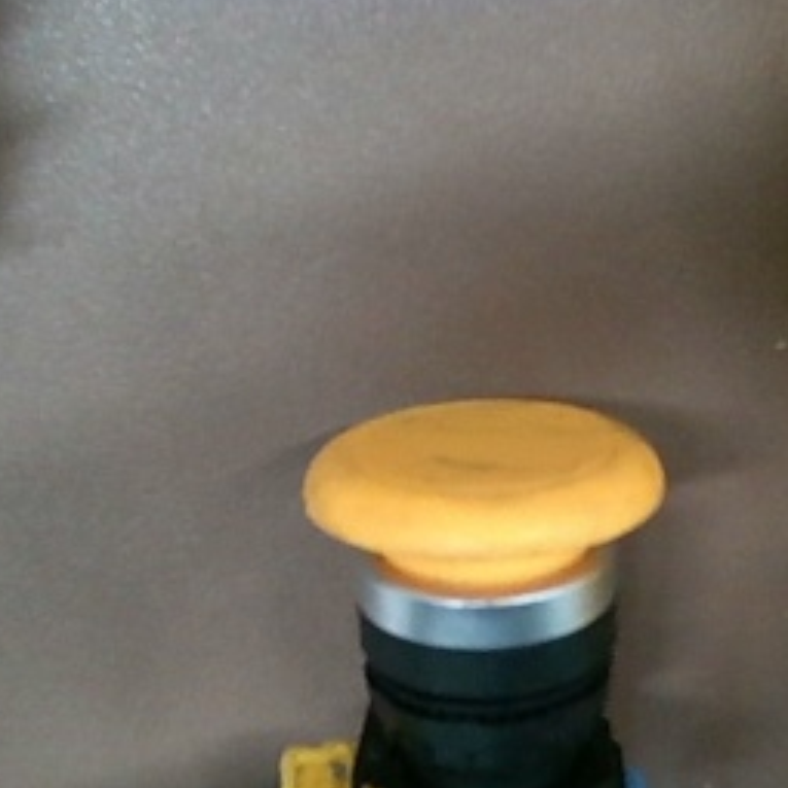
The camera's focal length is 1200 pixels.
Prompt: Need depth of the yellow-orange cap near [486, 492] from the camera. Tell me briefly.
Response: About 12.3 cm from the camera.

Prompt: Can you estimate how long the yellow-orange cap near [486, 492] is? Tell me briefly.
Response: Roughly 3.7 cm.

